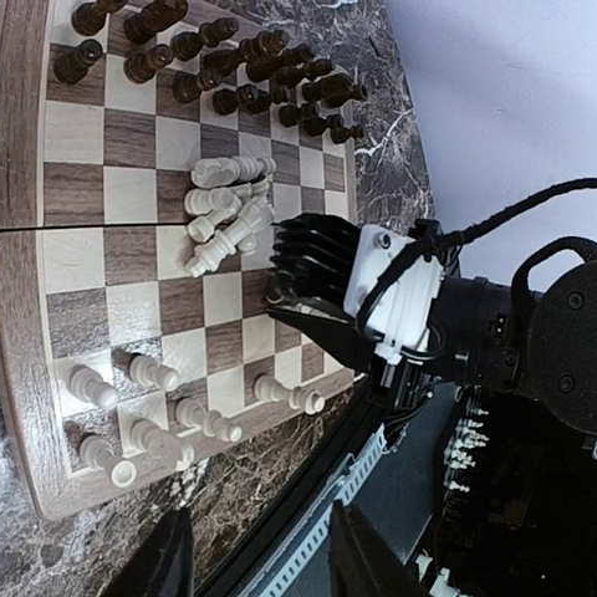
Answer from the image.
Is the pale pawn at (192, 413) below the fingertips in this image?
No.
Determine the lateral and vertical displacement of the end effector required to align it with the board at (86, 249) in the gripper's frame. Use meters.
Left 0.079 metres, up 0.033 metres.
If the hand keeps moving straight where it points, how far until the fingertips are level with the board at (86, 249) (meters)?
About 0.118 metres.
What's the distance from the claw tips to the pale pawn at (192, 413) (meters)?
About 0.141 metres.
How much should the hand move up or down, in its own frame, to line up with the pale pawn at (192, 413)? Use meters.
Down 0.063 metres.
